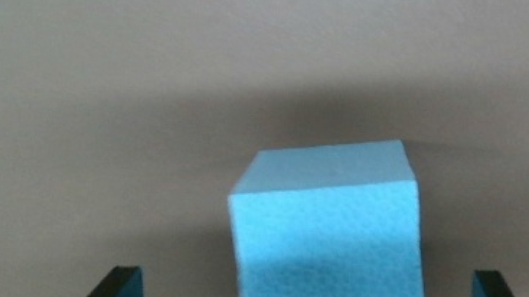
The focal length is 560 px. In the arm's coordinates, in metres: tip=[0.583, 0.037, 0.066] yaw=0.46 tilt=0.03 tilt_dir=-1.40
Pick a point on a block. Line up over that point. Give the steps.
Block: pixel (329, 273)
Spot straight below the gripper: (309, 280)
Offset right in the picture ≈ 0.006 m
Offset up in the picture ≈ 0.003 m
Picture right, in the arm's axes = (cos(yaw), sin(yaw)) = (cos(0.46), sin(0.46)) = (0.896, 0.444)
Picture up, in the arm's axes = (-sin(yaw), cos(yaw)) = (-0.444, 0.896)
Move = offset right * picture right + offset up * picture up = 0.006 * (0.896, 0.444) + 0.003 * (-0.444, 0.896) = (0.004, 0.005) m
Target = tip + move = (0.583, 0.037) + (0.004, 0.005) = (0.587, 0.042) m
Length of the move = sqrt(0.004^2 + 0.005^2) = 0.006 m
Lined up before the move (within 0.02 m)? 0.006 < 0.02, so yes
